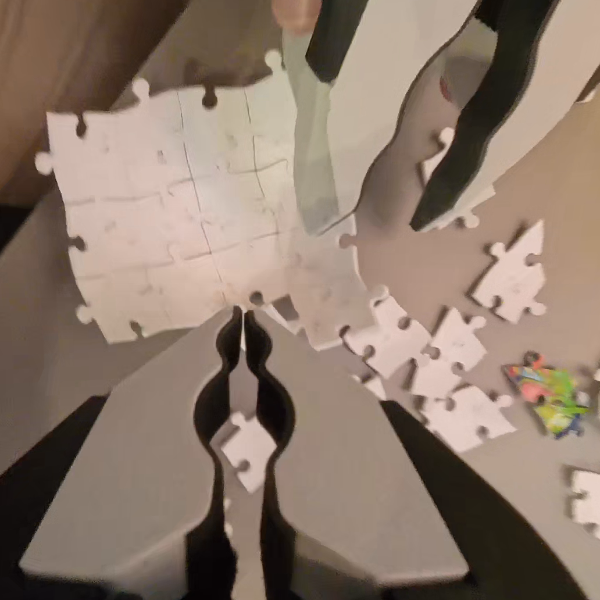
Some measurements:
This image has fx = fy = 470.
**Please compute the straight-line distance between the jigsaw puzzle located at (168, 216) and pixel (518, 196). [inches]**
5.7 in

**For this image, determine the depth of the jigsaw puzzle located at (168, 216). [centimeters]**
17.3 cm

